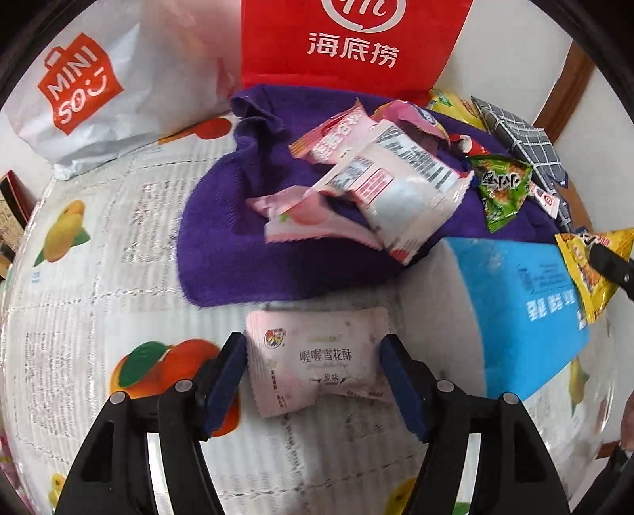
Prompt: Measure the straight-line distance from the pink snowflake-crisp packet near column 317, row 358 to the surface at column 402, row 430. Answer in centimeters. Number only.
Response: 6.6

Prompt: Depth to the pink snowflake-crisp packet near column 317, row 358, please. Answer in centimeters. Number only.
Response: 11.3

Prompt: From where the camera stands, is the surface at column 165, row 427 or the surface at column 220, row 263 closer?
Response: surface at column 165, row 427

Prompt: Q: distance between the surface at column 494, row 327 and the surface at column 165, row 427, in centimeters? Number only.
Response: 12.4

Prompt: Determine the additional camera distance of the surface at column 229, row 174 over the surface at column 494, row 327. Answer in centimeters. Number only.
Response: 4.1

